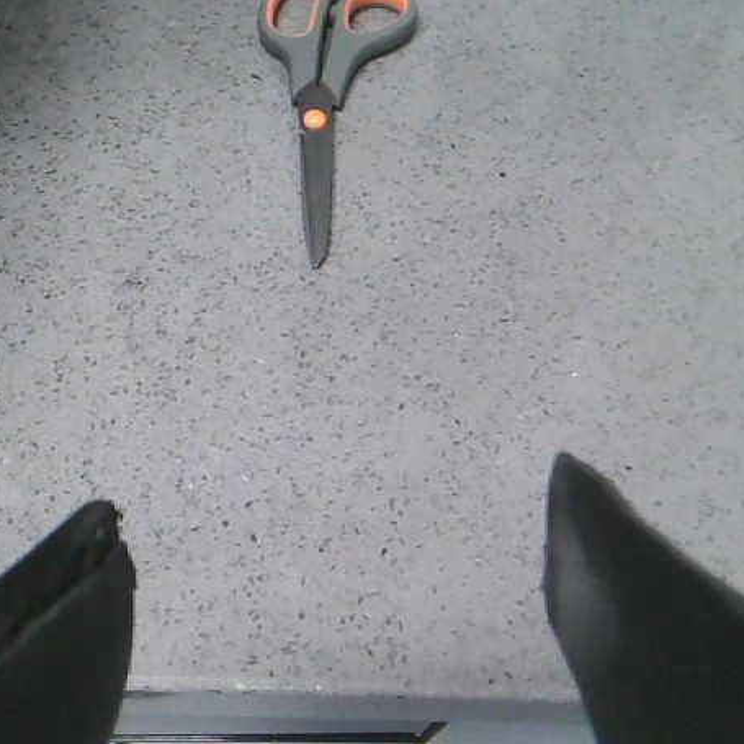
(1) I need the approach-axis distance from the fingertips to the scissors. Measure in centimeters.
Solution: 31.4 centimetres.
(2) How much up or down, in gripper terms, separates the jaws' aim from the scissors, in centimeters?
Solution: Up by 5.8 centimetres.
(3) How far must I translate sideways so my jaws align with the scissors, in centimeters?
Solution: Left by 0.7 centimetres.
